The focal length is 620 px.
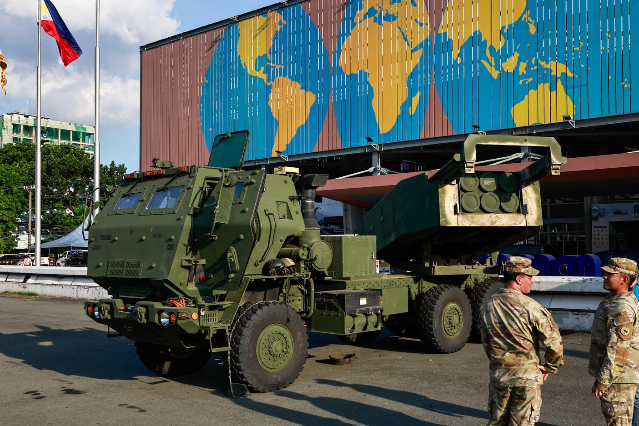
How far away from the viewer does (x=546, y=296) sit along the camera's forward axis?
483 inches

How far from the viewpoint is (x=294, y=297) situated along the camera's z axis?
854 centimetres

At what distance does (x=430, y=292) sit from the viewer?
391 inches

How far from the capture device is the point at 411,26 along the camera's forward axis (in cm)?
2837

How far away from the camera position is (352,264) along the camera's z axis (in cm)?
922

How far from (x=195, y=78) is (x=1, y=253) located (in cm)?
1937

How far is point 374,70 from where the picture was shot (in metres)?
29.5

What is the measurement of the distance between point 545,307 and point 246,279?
285 inches

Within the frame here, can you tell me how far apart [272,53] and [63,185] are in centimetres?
2937

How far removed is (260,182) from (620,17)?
67.8 feet

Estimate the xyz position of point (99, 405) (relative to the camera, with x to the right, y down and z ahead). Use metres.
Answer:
(-2.47, 2.17, 7.04)

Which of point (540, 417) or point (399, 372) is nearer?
point (540, 417)

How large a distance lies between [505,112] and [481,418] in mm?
21312

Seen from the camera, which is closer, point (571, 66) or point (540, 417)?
point (540, 417)

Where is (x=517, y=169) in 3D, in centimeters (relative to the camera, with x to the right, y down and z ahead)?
(713, -157, 2230)

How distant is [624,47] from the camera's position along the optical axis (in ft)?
75.5

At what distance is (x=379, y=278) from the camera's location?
9.51 meters

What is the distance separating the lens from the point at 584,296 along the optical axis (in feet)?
38.8

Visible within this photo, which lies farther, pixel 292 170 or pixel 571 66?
pixel 571 66

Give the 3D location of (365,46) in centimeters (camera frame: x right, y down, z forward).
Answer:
(220, -796, 2979)

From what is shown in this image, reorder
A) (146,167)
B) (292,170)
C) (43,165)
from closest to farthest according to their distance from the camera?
(292,170)
(146,167)
(43,165)

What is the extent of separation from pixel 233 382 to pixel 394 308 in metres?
3.18

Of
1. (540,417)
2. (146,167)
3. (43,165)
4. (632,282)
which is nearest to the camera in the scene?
(632,282)
